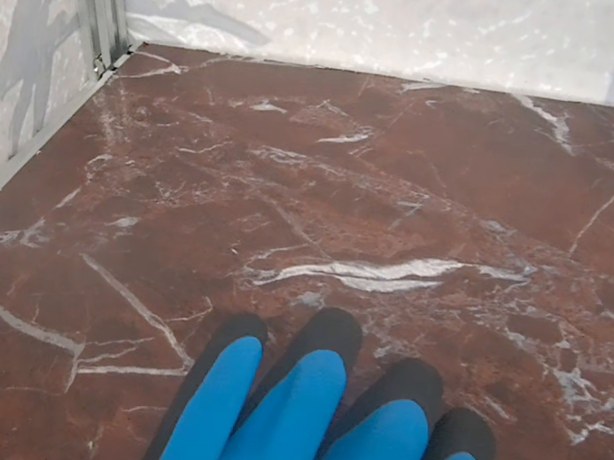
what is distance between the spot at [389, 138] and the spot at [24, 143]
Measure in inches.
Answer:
11 inches.
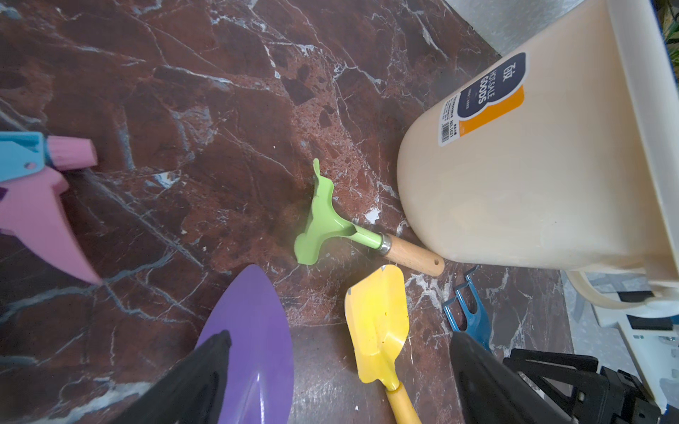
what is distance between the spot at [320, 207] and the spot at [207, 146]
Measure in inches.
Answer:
4 inches.
